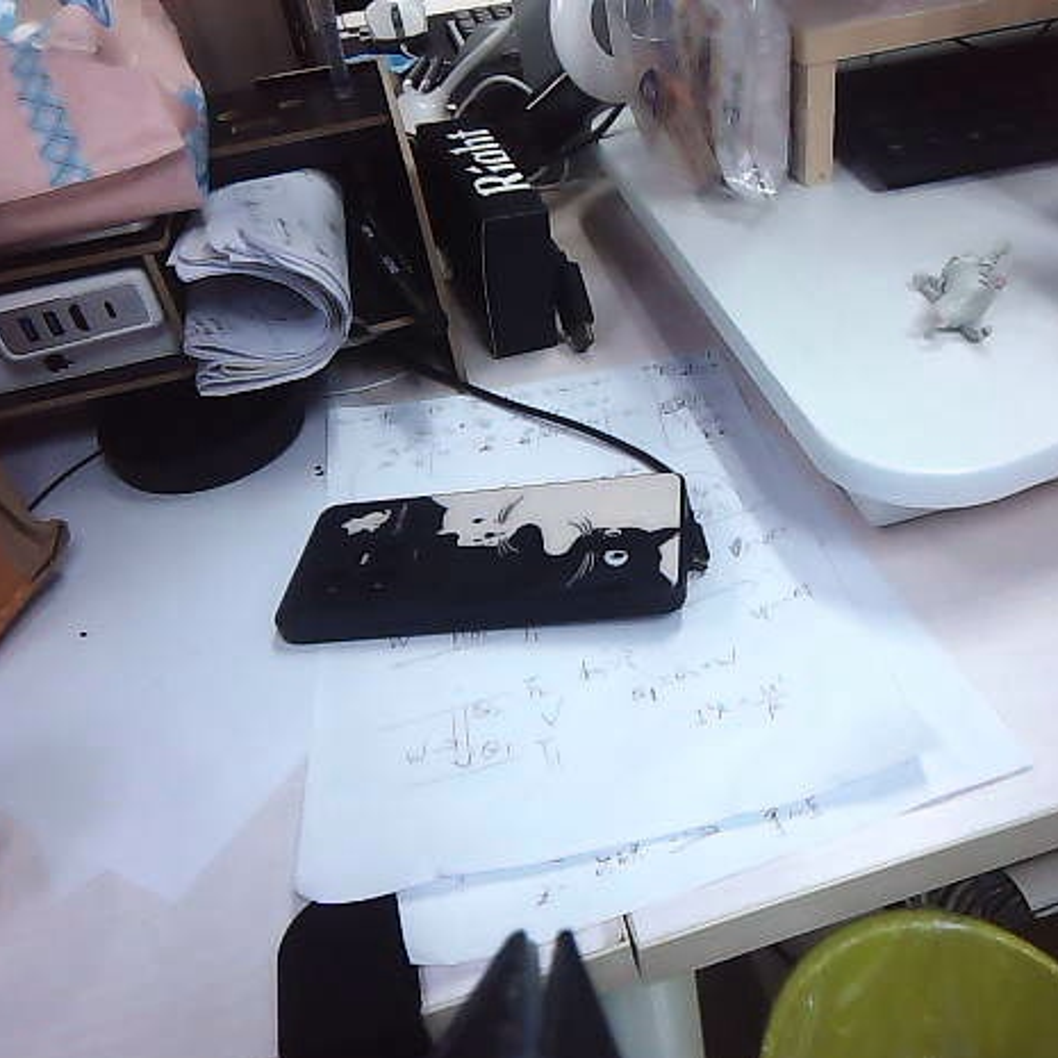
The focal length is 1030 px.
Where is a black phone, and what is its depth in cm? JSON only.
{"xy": [569, 551], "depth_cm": 42.2}
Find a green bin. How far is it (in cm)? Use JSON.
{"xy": [918, 999], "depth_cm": 82.6}
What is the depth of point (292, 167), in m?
0.569
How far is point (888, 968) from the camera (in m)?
0.814
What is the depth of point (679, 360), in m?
0.563
